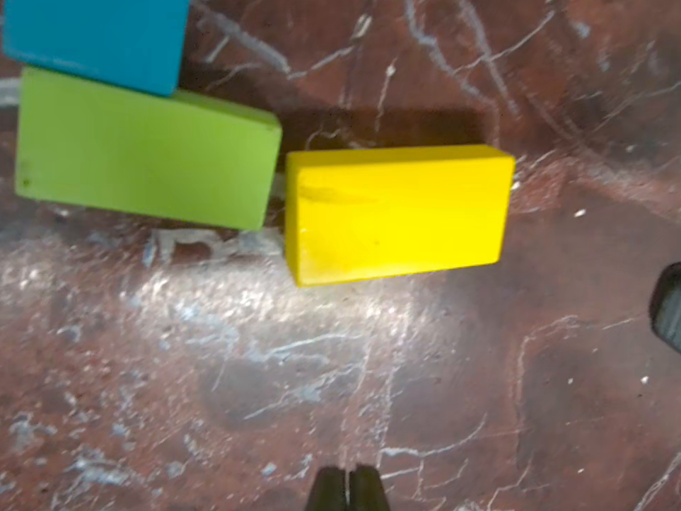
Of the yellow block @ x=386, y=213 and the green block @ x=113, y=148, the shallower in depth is the green block.
